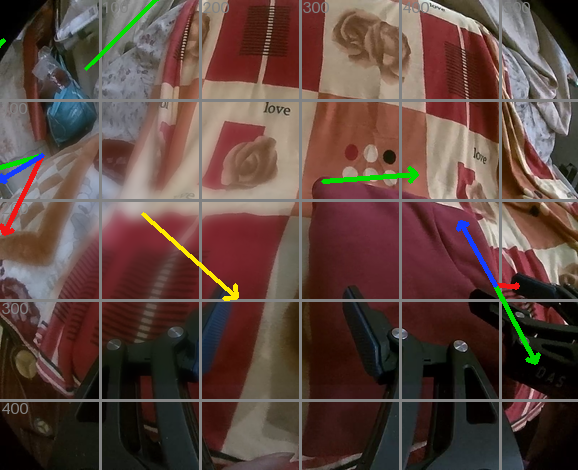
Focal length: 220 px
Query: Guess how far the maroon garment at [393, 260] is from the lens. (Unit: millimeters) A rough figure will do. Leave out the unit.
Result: 166
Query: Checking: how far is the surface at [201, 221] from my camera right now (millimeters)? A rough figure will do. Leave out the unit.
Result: 300
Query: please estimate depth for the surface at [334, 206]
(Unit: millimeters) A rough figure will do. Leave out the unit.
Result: 209
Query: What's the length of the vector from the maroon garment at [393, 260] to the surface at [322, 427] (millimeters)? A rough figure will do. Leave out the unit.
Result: 134
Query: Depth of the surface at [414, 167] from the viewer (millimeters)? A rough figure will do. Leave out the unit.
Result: 389
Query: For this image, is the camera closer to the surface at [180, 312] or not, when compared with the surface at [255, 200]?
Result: yes
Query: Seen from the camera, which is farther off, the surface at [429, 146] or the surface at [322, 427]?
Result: surface at [429, 146]
